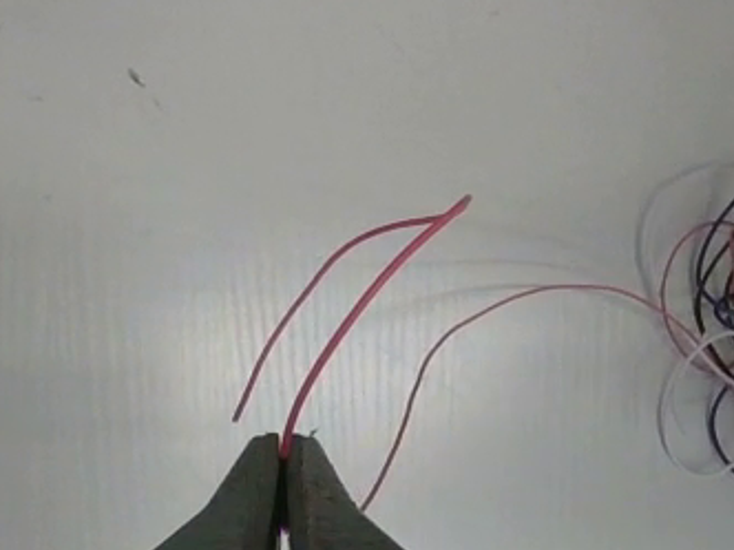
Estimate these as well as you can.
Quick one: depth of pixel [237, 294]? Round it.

I'd estimate 0.30 meters.

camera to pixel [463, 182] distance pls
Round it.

About 0.33 meters from the camera.

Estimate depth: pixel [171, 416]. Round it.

It's about 0.29 meters away.

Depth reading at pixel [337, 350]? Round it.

Approximately 0.31 meters.

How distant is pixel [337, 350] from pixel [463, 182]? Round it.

Straight line: 0.08 meters.

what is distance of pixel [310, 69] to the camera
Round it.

I'd estimate 0.32 meters.

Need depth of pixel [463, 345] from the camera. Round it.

It's about 0.33 meters away.

